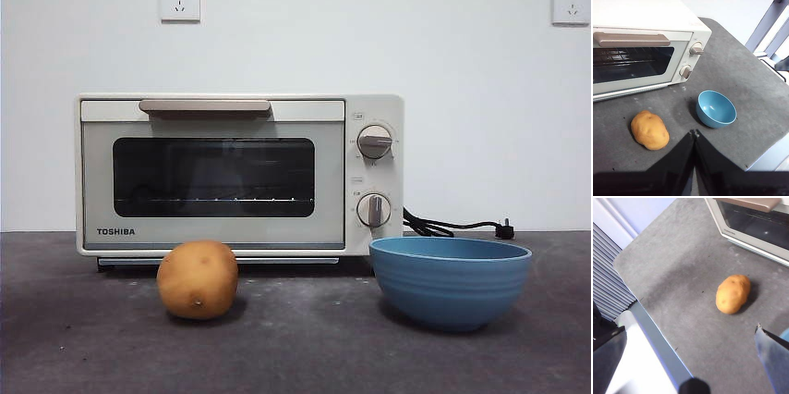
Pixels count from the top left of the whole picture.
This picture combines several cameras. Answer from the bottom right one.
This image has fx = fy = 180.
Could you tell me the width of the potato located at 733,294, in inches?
That'd be about 2.6 inches.

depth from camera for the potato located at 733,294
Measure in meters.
Depth: 0.381 meters.

